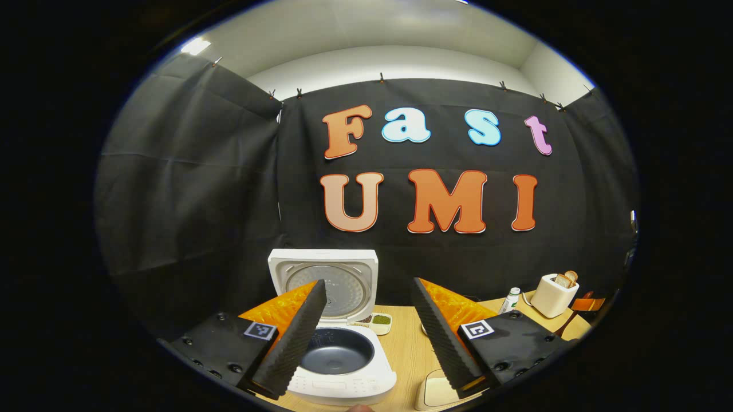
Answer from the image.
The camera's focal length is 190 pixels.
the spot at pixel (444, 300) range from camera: 10.3 cm
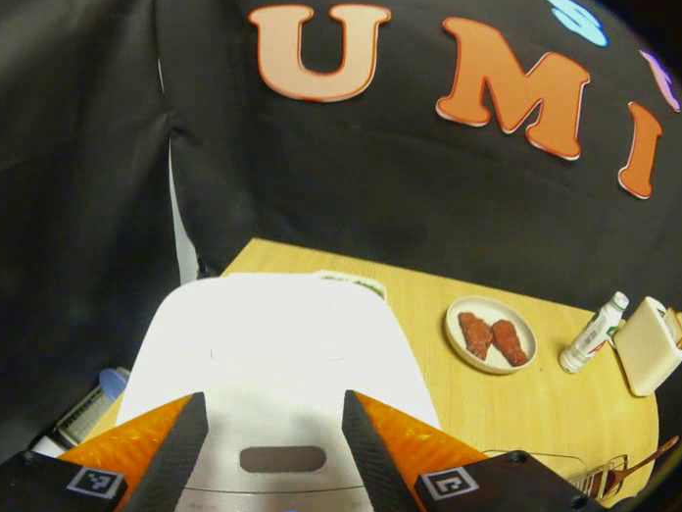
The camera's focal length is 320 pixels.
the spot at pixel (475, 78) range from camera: 49.8 cm
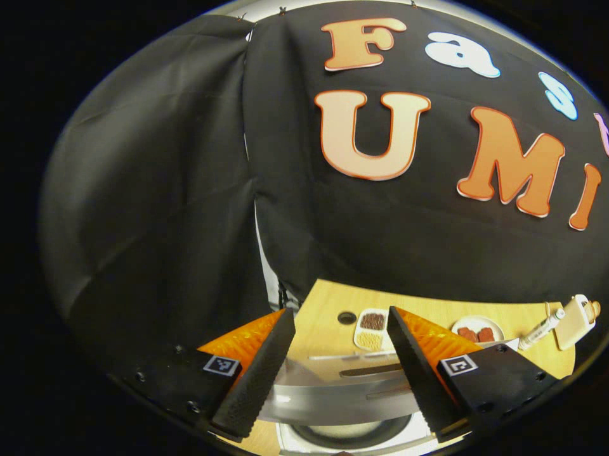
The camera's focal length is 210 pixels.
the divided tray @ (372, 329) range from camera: 44.9 cm
